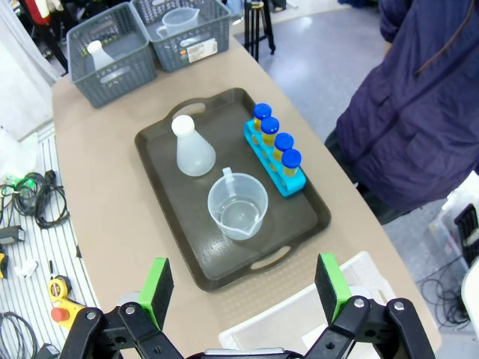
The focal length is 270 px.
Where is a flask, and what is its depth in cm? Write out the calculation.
Location: (191, 149)
Opposite edges: (176, 147), (208, 142)
Size in the image = sqrt((208 - 176)^2 + (147 - 142)^2) = 32 px
Physical size ≈ 6.4 cm
Distance from the camera = focal length * physical size / size in the image = 270 * 6.4 / 32 = 54.0 cm
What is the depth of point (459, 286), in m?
1.214
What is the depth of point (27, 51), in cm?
136.0
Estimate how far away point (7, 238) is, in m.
0.623
